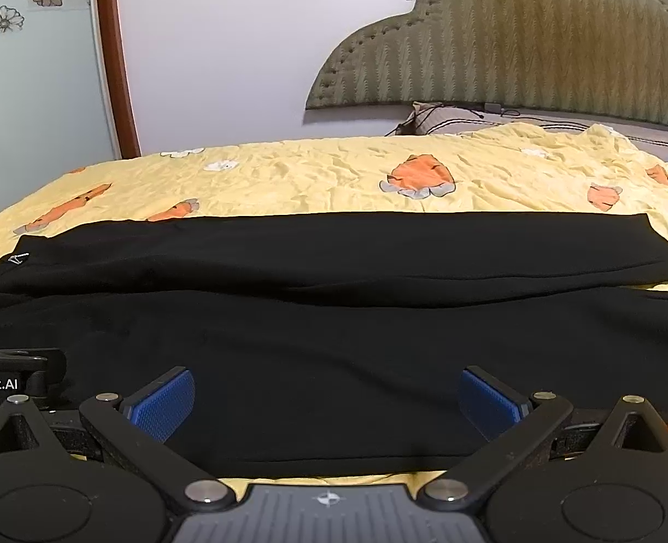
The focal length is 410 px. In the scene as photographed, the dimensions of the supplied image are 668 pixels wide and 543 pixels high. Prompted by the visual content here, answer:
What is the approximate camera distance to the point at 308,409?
8.29 inches

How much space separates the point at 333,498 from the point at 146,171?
2.575 feet

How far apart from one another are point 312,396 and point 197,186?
46.3 centimetres

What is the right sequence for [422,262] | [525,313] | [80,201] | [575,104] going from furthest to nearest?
[575,104]
[80,201]
[422,262]
[525,313]

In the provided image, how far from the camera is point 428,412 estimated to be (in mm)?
203

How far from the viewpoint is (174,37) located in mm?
1281

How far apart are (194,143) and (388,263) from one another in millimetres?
1402

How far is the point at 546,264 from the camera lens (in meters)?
0.314

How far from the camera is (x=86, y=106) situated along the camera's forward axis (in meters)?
1.211

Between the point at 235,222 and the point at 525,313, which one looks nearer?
the point at 525,313

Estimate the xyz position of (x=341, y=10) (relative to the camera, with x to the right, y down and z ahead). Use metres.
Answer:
(0.028, -0.906, 1.218)

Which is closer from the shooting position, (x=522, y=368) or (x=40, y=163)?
(x=522, y=368)

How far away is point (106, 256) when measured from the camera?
14.67 inches

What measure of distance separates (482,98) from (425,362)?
133.8 cm

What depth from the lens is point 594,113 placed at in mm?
1272

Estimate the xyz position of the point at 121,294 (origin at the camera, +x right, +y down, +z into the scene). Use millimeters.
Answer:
(-184, 20, 323)

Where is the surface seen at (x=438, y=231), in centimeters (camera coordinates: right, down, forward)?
(9.8, -3.8, 37.6)

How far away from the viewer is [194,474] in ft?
0.196

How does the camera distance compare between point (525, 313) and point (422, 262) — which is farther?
point (422, 262)

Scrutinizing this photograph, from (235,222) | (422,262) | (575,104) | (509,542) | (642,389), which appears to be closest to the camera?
(509,542)

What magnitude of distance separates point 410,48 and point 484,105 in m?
0.325

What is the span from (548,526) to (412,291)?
0.805ft

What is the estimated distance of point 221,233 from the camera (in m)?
0.402
